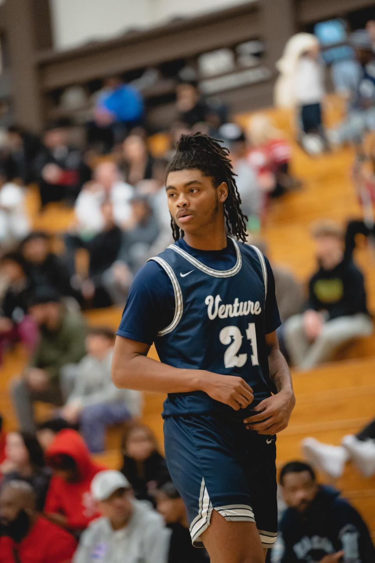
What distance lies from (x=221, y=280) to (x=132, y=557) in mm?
4278

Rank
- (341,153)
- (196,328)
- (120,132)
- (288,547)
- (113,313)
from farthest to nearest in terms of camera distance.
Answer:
(120,132), (341,153), (113,313), (288,547), (196,328)

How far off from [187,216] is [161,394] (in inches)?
334

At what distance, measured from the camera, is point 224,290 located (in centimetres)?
522

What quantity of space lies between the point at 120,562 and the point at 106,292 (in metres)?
8.29

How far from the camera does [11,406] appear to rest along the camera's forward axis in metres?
15.2

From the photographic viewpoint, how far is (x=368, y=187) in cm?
1571

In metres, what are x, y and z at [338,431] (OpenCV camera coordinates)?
(0.97, 0.96, 10.98)

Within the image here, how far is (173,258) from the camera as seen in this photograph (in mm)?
5265

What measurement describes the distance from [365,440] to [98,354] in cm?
405

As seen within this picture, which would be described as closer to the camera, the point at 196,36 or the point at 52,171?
the point at 52,171

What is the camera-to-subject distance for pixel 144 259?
17183mm

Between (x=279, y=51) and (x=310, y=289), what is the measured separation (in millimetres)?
13068

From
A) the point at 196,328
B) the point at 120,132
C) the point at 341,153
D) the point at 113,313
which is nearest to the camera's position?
the point at 196,328

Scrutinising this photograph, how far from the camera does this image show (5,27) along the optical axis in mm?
30196

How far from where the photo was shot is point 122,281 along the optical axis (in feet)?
55.2

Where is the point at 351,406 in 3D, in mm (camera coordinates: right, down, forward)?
(1106, 843, 11496)

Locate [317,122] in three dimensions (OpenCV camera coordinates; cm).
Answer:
(155, -188, 2029)

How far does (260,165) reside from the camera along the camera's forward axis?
18961 mm

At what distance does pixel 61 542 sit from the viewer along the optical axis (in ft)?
32.6

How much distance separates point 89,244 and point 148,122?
8.31 m

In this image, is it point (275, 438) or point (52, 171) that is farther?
point (52, 171)

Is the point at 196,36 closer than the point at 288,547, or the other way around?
the point at 288,547
